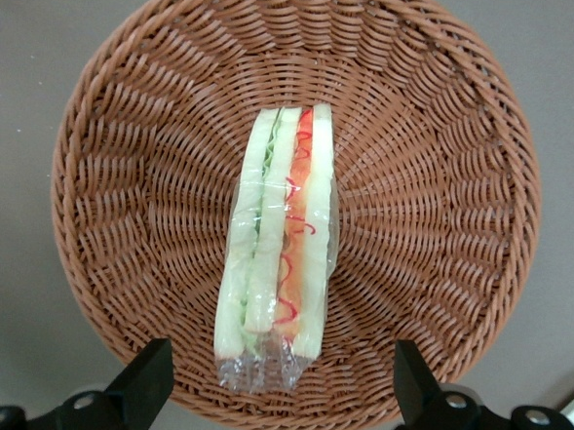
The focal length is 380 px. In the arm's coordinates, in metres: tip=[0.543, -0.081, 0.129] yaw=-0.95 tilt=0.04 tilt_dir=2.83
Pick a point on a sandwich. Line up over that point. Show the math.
Sandwich: at (278, 268)
Spot straight below the gripper: (286, 344)
Error right in the picture ≈ -0.005 m
Error up in the picture ≈ 0.029 m
Picture right, in the arm's axes = (cos(yaw), sin(yaw)) = (cos(-0.95), sin(-0.95)) = (0.582, -0.813)
Picture up, in the arm's axes = (-sin(yaw), cos(yaw)) = (0.813, 0.582)
Move = error right × picture right + error up × picture up = -0.005 × (0.582, -0.813) + 0.029 × (0.813, 0.582) = (0.021, 0.021) m
Goal = tip + move = (0.543, -0.081) + (0.021, 0.021) = (0.564, -0.060) m
Length of the move = √(0.021² + 0.021²) = 0.030 m
Lined up to begin with (within 0.02 m)? 0.030 ≥ 0.02, so no
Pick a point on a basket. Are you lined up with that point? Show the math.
Basket: at (439, 180)
Spot straight below the gripper: (286, 344)
Error right in the picture ≈ 0.095 m
Error up in the picture ≈ 0.062 m
Picture right, in the arm's axes = (cos(yaw), sin(yaw)) = (cos(-0.95), sin(-0.95)) = (0.582, -0.813)
Picture up, in the arm's axes = (-sin(yaw), cos(yaw)) = (0.813, 0.582)
Move = error right × picture right + error up × picture up = 0.095 × (0.582, -0.813) + 0.062 × (0.813, 0.582) = (0.106, -0.041) m
Goal = tip + move = (0.543, -0.081) + (0.106, -0.041) = (0.649, -0.122) m
Length of the move = √(0.106² + (-0.041)²) = 0.114 m
Lined up (within 0.02 m)? 0.114 ≥ 0.02, so no
